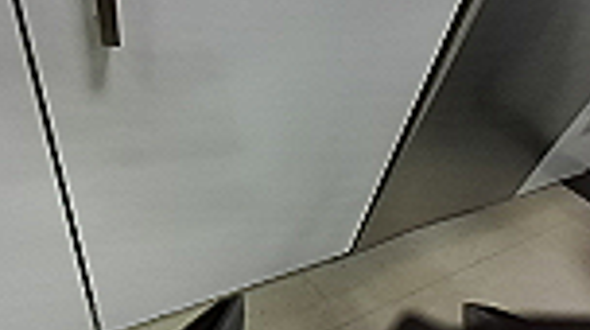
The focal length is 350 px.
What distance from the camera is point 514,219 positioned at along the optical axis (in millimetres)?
1148

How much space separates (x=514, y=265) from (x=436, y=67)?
2.428 ft

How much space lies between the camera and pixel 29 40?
276 mm

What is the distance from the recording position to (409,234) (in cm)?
99.9

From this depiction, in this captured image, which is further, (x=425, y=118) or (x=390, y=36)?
(x=425, y=118)

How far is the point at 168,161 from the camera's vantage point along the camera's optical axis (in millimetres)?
404

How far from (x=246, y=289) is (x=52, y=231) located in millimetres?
448

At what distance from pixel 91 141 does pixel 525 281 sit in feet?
3.48

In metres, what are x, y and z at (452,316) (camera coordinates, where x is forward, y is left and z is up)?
(0.813, -0.360, -0.347)

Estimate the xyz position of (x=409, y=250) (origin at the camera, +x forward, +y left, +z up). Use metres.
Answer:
(0.951, -0.308, -0.230)

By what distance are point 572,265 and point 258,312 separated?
92.1 centimetres

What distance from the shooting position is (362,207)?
0.68 meters

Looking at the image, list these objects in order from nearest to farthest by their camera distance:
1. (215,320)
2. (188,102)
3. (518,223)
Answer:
(215,320) < (188,102) < (518,223)

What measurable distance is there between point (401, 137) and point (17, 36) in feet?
1.68

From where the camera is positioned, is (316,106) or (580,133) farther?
(580,133)

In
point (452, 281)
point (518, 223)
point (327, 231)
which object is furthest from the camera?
point (518, 223)

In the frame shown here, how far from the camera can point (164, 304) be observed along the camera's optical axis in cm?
57.3

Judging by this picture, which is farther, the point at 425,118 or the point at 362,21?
the point at 425,118

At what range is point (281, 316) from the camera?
0.73m

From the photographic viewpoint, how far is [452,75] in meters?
0.53

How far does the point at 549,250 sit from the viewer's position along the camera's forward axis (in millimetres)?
1054

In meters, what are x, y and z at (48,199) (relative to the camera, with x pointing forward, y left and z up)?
(0.364, 0.254, -0.036)

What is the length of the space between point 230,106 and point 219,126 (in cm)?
2.7
